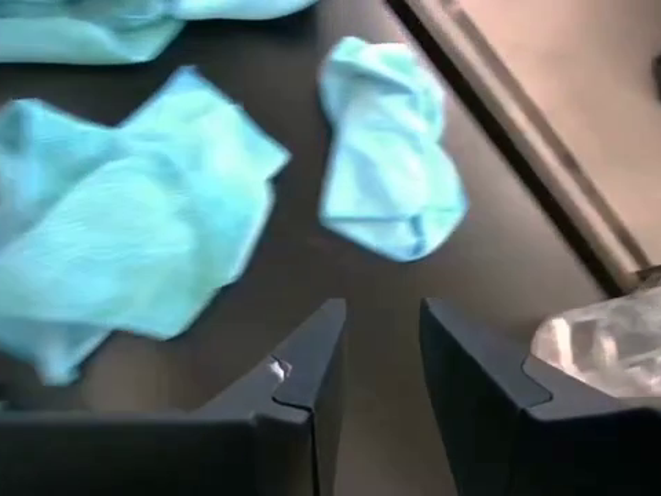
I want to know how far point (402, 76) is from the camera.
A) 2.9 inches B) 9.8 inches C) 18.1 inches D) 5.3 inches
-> C
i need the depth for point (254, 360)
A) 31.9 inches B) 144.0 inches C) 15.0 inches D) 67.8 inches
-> C
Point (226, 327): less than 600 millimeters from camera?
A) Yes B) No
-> A
